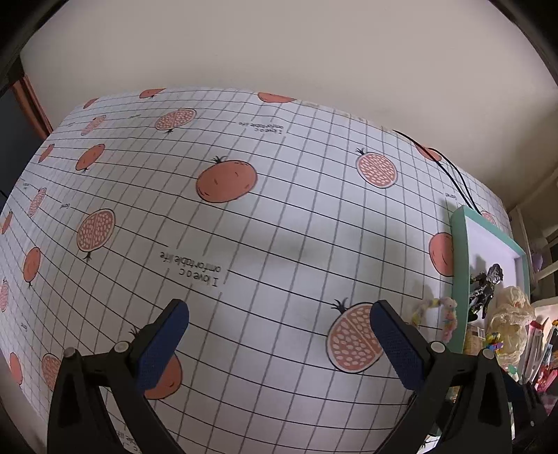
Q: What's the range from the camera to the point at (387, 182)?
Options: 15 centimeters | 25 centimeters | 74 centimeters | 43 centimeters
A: 25 centimeters
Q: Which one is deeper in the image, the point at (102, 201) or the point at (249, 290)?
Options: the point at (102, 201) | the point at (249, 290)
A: the point at (102, 201)
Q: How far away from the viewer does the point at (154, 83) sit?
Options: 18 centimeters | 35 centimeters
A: 35 centimeters
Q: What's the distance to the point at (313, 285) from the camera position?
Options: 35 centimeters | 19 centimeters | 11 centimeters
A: 19 centimeters
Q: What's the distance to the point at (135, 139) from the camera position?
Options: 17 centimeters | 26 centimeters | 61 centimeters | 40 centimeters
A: 26 centimeters
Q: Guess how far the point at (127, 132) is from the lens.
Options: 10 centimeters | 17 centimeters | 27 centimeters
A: 27 centimeters
